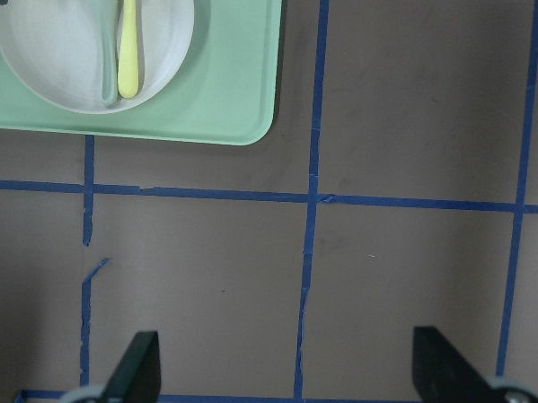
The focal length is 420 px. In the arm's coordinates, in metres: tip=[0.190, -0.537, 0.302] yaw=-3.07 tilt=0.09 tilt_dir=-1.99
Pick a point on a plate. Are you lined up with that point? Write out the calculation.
Plate: at (46, 30)
Spot straight below the gripper: (254, 234)
Offset right in the image ≈ -0.213 m
Offset up in the image ≈ 0.220 m
Image right, in the arm's axes = (cos(yaw), sin(yaw)) = (cos(-3.07), sin(-3.07)) = (-0.997, -0.072)
Image up, in the arm's axes = (-sin(yaw), cos(yaw)) = (0.072, -0.997)
Move = offset right × image right + offset up × image up = -0.213 × (-0.997, -0.072) + 0.220 × (0.072, -0.997) = (0.228, -0.204) m
Goal = tip + move = (0.190, -0.537) + (0.228, -0.204) = (0.418, -0.741) m
Length of the move = √(0.228² + (-0.204)²) = 0.306 m
Lined up (within 0.02 m)? 0.306 ≥ 0.02, so no
